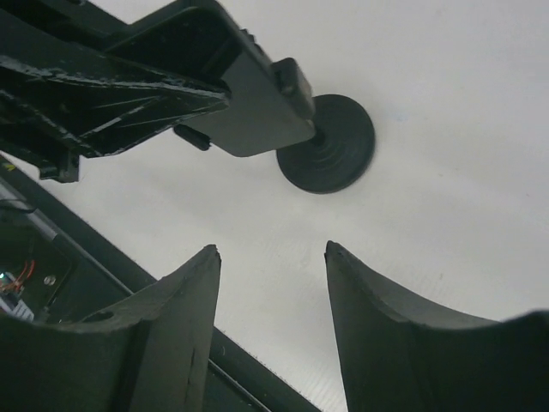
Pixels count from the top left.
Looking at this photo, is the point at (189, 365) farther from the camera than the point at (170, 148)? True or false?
false

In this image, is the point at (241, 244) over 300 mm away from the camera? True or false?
true

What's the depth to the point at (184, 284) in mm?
98 mm

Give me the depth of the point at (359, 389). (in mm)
93 mm

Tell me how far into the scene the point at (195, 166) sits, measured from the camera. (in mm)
427 mm

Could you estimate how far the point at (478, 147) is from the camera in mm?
329 mm

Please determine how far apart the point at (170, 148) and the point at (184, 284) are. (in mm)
382 mm

